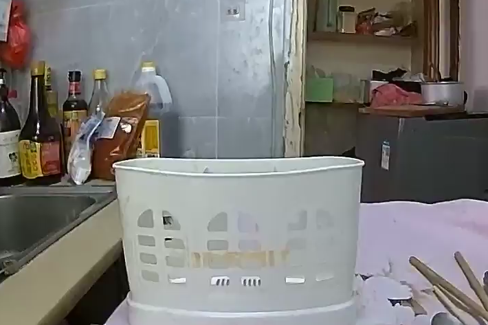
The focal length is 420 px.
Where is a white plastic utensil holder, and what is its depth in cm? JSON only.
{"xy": [240, 242], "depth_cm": 28.6}
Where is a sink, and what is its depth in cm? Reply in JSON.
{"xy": [9, 223], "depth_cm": 71.7}
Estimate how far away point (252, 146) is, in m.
0.987
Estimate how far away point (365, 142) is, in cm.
166.6
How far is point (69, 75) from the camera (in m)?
0.895
